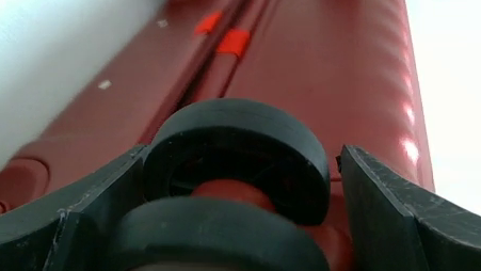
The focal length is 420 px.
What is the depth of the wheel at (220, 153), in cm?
11.6
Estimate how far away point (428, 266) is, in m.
0.068
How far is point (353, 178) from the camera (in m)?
0.126
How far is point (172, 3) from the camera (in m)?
0.413
